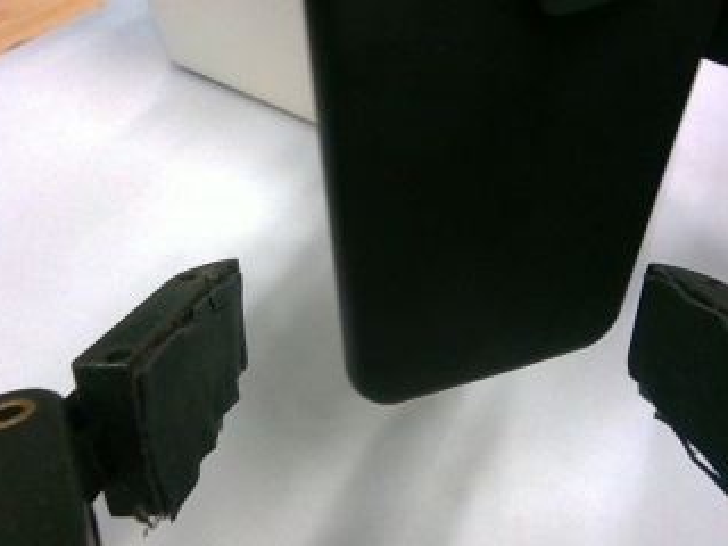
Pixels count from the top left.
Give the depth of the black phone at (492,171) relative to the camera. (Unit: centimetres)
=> That's 8.1 cm.
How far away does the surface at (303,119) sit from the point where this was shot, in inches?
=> Roughly 11.7 in from the viewpoint.
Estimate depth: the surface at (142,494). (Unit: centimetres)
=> Estimated at 6.3 cm.
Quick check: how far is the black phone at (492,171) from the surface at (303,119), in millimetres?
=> I'd say 235 mm.
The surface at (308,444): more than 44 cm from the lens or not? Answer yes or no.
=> No.
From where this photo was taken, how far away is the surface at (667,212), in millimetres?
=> Around 266 mm.
